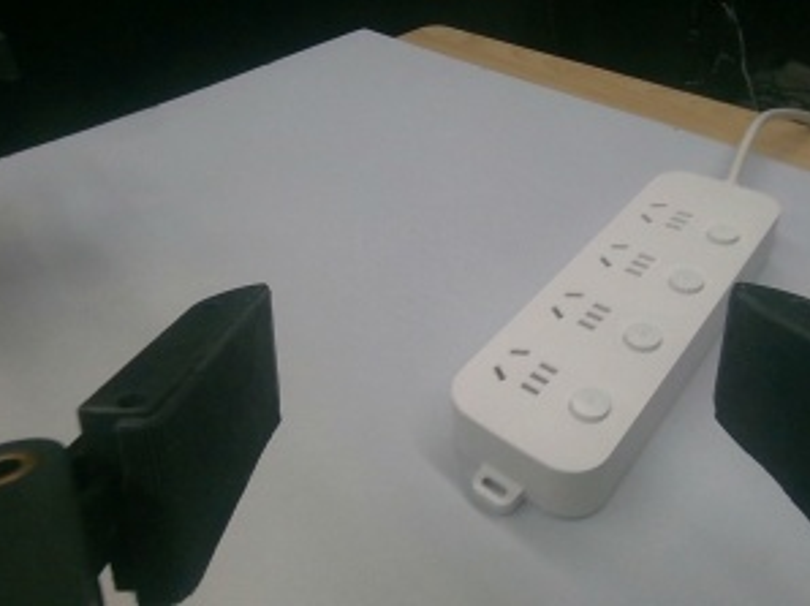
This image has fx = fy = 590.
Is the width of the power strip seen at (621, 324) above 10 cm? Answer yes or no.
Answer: no
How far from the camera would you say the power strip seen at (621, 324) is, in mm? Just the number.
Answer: 241
